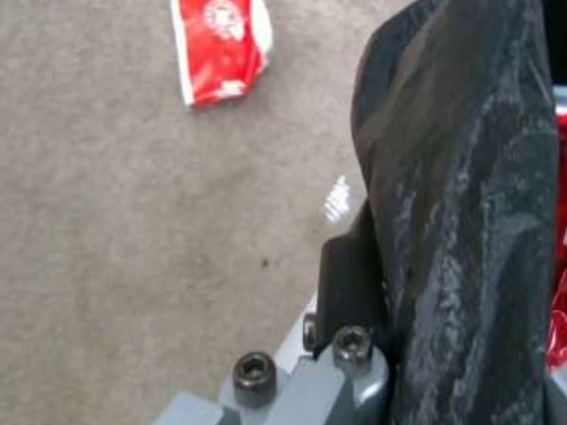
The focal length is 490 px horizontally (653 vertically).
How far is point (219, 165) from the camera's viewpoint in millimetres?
492

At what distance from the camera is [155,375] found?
395 millimetres

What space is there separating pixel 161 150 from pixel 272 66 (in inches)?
6.27

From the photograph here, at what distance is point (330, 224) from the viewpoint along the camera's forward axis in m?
0.511

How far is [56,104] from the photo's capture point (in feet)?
1.505

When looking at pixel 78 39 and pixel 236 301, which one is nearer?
pixel 236 301

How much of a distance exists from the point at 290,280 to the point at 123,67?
0.220m

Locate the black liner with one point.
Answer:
(468,251)

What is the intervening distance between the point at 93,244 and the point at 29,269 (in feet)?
0.149

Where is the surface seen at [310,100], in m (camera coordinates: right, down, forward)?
(0.033, -0.096, 0.572)

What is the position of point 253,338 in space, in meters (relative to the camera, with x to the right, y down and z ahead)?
(-0.024, 0.083, 0.433)

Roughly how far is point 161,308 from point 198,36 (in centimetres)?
22.1

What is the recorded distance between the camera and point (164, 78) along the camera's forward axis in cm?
51.1

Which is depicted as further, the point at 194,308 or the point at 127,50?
the point at 127,50

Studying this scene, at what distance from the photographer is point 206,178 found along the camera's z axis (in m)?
0.482

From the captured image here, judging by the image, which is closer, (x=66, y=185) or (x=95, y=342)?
(x=95, y=342)

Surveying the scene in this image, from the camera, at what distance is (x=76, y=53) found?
486 millimetres

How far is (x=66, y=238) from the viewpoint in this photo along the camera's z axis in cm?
41.5

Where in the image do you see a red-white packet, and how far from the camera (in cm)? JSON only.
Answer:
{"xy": [221, 20], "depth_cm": 53.2}
